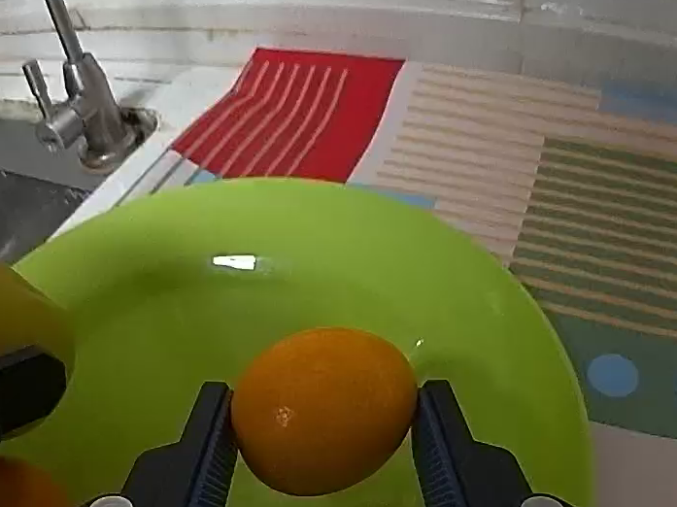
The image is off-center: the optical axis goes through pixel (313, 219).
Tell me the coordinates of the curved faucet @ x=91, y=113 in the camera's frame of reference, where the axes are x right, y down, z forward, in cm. (-13.1, -6.9, 31.5)
